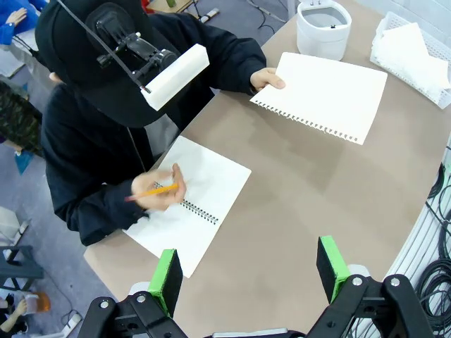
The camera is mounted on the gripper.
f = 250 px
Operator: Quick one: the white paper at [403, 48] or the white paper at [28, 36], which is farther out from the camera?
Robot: The white paper at [28, 36]
